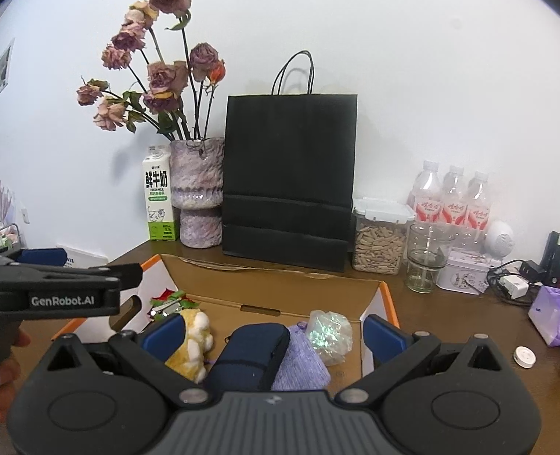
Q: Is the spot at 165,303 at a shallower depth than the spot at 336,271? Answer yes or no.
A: Yes
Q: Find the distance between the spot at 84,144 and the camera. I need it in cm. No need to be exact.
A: Around 77 cm.
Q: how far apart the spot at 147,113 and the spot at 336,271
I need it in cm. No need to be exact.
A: 55 cm
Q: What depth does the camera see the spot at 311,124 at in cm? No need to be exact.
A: Around 46 cm.
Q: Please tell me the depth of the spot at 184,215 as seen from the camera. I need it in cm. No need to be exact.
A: Its depth is about 59 cm.
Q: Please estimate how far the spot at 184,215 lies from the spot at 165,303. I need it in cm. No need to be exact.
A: It's about 30 cm.
